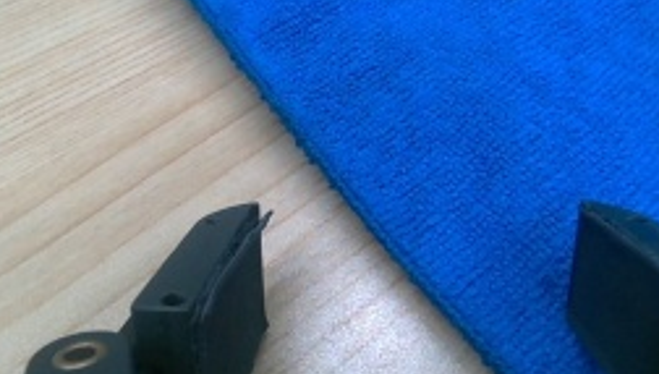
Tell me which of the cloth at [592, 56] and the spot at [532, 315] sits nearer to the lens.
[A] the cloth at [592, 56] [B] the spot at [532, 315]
B
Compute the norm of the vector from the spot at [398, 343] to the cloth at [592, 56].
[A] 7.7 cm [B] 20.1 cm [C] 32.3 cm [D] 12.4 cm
A
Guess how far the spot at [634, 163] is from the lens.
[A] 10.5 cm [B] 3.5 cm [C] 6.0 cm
A
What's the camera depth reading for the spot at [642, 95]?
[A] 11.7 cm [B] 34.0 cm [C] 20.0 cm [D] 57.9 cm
A
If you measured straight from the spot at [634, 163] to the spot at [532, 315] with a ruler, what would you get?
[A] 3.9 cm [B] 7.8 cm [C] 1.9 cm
A
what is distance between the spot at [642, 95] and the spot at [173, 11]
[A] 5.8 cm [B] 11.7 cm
B
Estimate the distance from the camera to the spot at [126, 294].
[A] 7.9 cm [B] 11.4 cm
B
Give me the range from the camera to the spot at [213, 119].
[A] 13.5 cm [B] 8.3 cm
A
